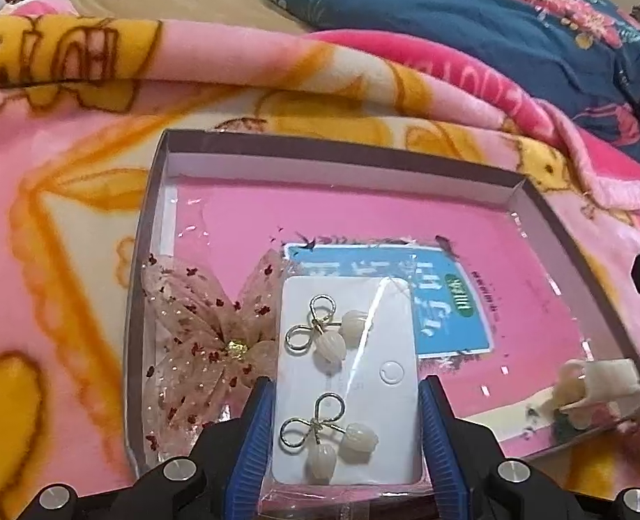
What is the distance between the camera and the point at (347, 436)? The point at (347, 436) is at a depth of 0.105 m.
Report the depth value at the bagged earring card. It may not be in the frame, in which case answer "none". From the lens, the bagged earring card is about 0.113 m away.
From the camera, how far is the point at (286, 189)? Relative to the camera, the point at (286, 189) sits at a depth of 0.302 m.
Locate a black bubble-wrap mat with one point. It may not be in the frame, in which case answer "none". none
